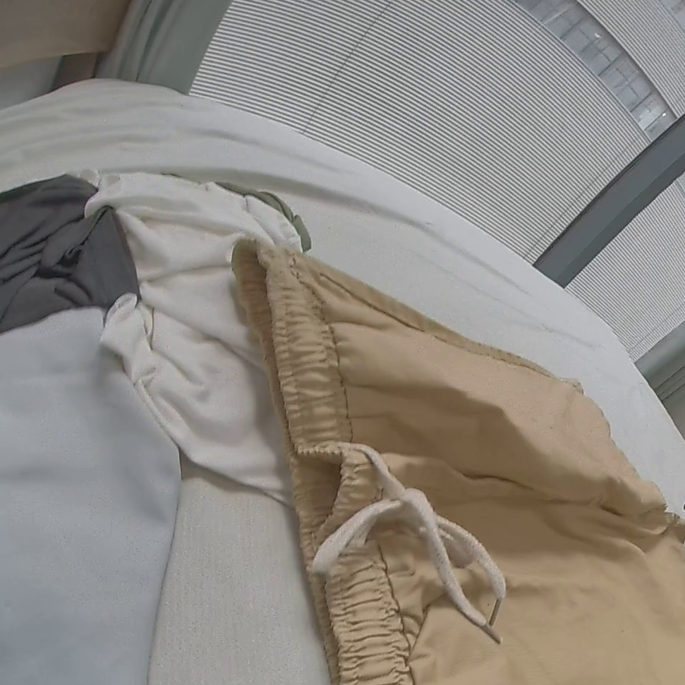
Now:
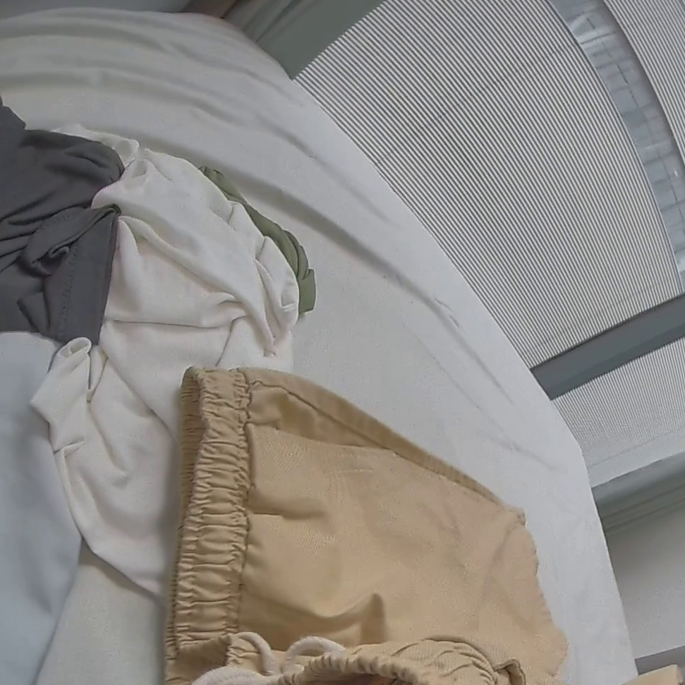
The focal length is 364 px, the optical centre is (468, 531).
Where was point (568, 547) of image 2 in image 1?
[630, 414]
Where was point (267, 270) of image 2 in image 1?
[260, 217]
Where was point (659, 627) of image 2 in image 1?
out of view
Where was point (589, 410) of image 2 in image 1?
[603, 291]
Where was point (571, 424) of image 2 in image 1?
[590, 306]
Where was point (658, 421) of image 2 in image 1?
[677, 276]
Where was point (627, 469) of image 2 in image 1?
[662, 335]
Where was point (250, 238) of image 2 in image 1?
[233, 199]
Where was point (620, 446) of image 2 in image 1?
[647, 313]
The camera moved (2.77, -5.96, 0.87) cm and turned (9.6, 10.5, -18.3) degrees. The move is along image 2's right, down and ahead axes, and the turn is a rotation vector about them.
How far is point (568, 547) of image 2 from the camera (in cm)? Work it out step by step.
Same point in image 1: (630, 414)
Lens distortion: too large to triangulate
Depth: about 77.2 cm
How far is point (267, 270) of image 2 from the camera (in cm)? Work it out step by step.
Same point in image 1: (260, 217)
Lens distortion: too large to triangulate
Depth: about 20.6 cm
